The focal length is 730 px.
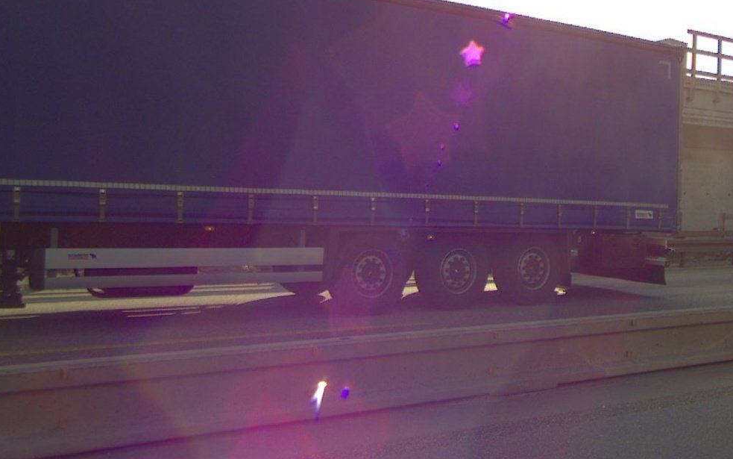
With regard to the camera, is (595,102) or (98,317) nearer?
(98,317)

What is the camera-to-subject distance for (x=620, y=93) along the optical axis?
11101mm

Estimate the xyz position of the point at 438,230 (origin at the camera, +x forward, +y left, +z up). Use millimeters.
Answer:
(9859, -982, -16)

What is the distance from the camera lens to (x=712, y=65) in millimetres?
21868

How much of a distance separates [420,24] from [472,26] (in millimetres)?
829

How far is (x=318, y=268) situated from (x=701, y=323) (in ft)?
14.3

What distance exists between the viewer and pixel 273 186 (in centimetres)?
868

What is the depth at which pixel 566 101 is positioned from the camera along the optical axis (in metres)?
10.6

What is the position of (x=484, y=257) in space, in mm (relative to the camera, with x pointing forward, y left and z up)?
(10200, -1658, -370)

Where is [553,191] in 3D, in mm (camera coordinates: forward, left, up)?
(10568, -2752, 537)

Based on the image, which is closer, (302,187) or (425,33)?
(302,187)

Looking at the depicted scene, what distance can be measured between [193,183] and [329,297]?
2.87m

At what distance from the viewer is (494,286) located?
12050mm

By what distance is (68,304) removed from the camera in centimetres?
939

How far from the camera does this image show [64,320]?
8060 millimetres

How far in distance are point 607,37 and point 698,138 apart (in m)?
14.3

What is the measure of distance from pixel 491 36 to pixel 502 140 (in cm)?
138

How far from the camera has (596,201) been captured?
433 inches

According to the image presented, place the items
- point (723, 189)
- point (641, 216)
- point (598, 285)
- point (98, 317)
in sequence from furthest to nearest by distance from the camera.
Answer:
1. point (723, 189)
2. point (598, 285)
3. point (641, 216)
4. point (98, 317)

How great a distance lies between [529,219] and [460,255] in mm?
1235

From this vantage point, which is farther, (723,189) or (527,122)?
(723,189)

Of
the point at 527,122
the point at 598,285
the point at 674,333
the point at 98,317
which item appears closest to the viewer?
the point at 674,333

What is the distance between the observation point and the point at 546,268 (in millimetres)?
10750
